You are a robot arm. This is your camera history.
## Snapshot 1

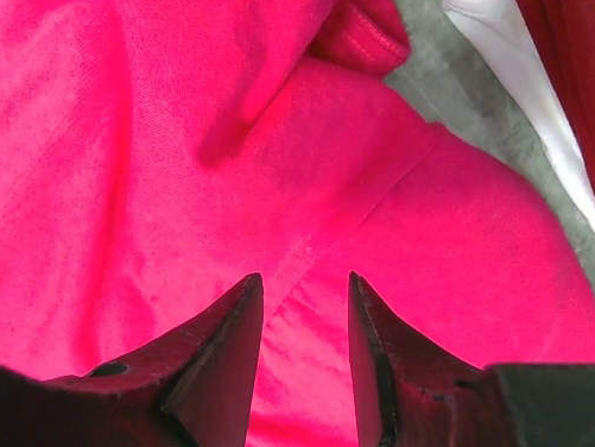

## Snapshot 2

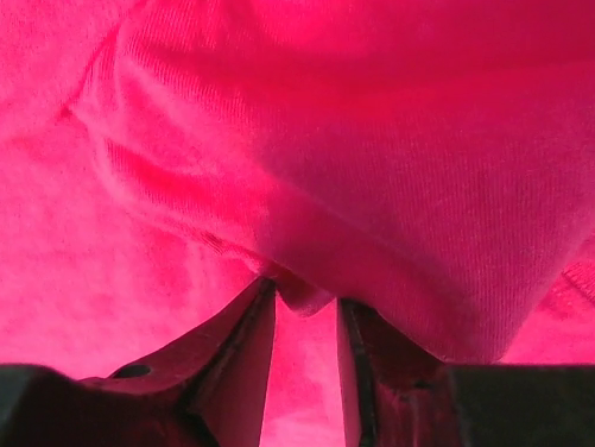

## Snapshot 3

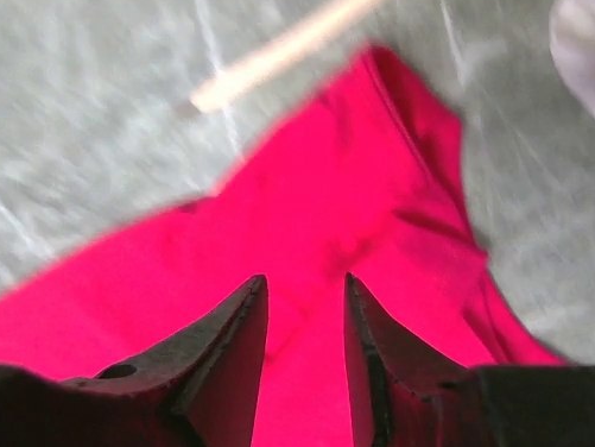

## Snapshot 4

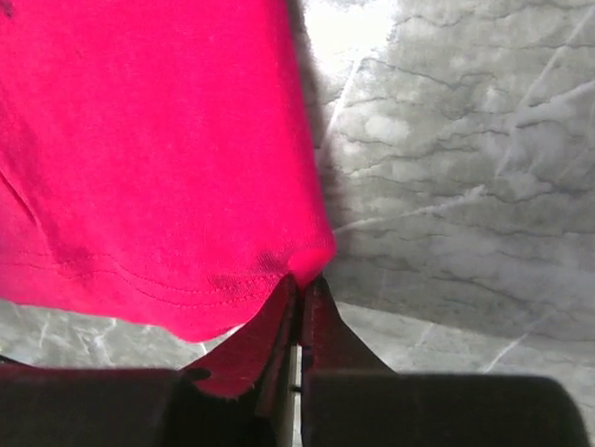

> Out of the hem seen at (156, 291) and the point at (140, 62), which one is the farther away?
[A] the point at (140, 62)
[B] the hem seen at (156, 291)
B
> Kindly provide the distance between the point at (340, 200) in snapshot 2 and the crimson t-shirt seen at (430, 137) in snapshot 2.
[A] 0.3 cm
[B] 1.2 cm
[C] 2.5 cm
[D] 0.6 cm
C
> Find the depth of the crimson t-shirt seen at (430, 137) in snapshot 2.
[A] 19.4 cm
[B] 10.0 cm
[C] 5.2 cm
B
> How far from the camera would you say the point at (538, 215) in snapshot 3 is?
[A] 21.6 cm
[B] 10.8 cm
A
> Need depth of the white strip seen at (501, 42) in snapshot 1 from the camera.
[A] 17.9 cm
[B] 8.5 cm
A
